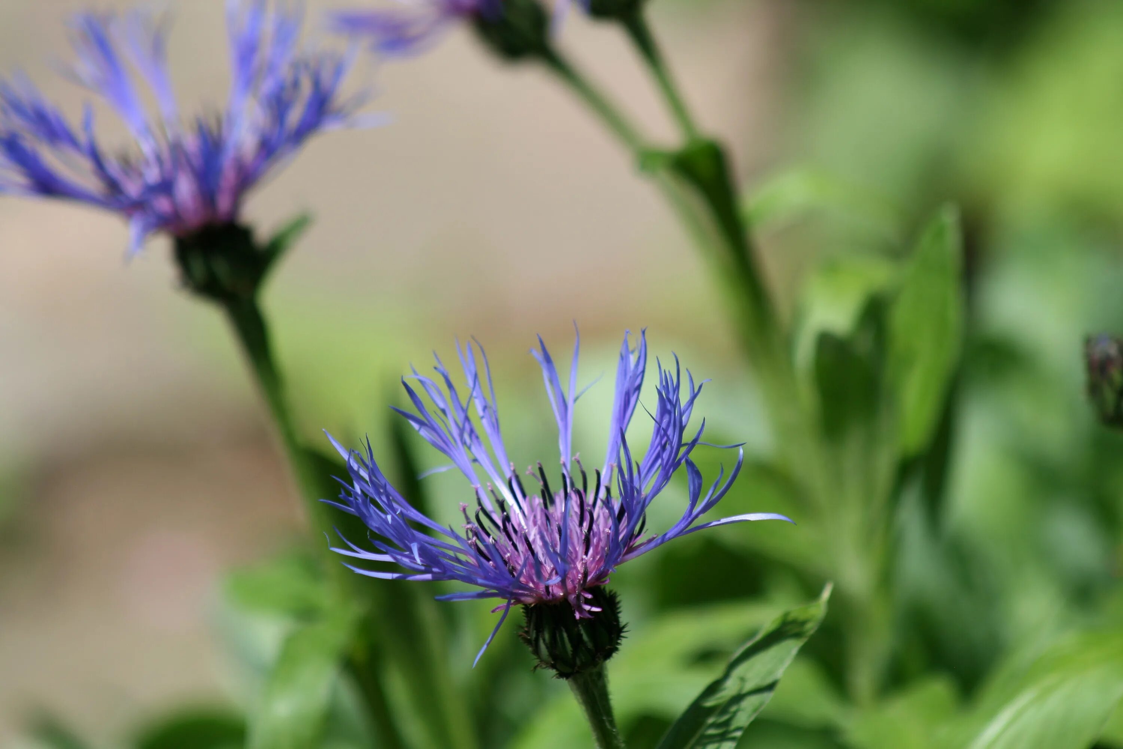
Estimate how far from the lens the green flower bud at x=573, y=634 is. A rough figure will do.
20 cm from the camera.
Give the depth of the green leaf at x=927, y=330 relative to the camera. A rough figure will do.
Its depth is about 27 cm.
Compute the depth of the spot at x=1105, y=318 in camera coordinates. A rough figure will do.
It's about 34 cm away.
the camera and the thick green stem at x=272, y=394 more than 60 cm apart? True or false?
False.
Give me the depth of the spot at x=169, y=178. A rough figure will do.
About 25 cm from the camera.
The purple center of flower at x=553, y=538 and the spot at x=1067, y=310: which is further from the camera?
It's the spot at x=1067, y=310.
